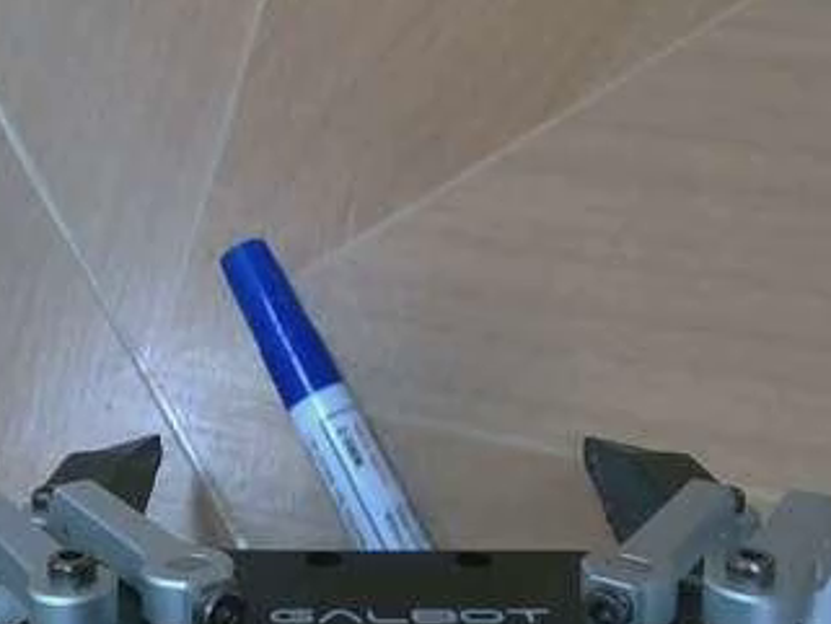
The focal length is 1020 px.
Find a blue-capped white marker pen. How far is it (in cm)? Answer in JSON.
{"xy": [350, 462], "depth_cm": 25.3}
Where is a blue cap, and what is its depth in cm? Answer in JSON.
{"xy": [299, 363], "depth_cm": 26.5}
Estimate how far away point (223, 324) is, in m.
0.289
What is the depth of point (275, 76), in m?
0.315
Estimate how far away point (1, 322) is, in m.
0.297
